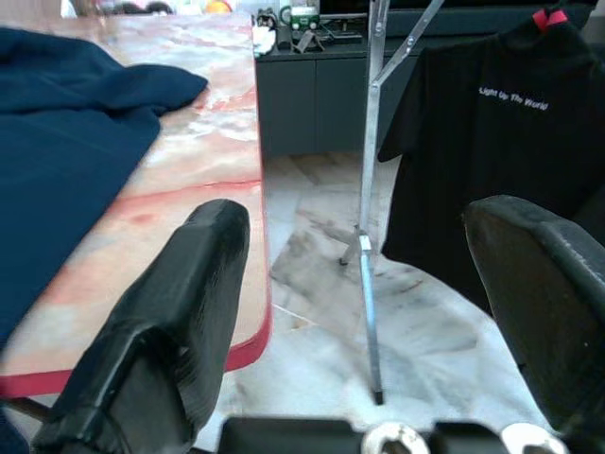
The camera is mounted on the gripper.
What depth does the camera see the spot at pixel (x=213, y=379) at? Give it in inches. About 2.8 inches
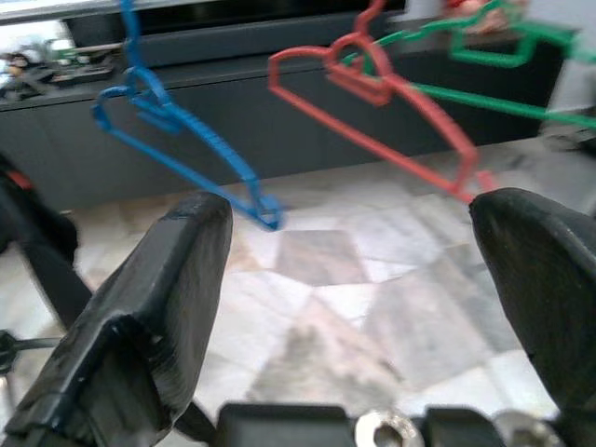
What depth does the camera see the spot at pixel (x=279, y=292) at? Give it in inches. About 43.6 inches
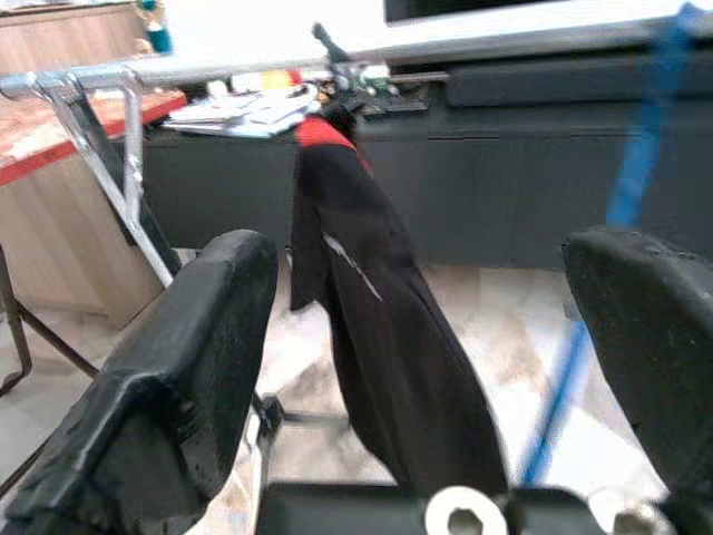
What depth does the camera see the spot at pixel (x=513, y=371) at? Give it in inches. About 43.2 inches
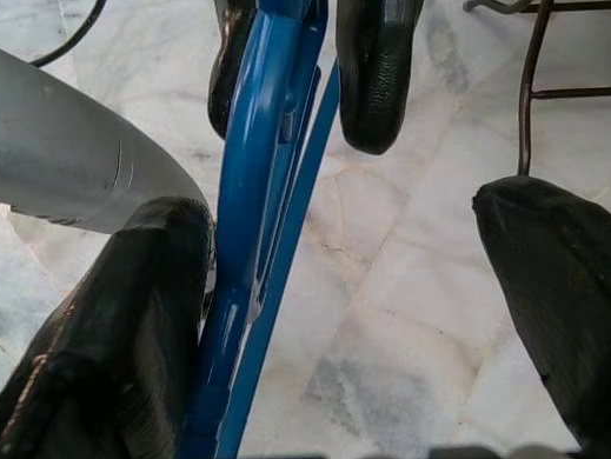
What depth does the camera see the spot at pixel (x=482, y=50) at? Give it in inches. About 44.0 inches
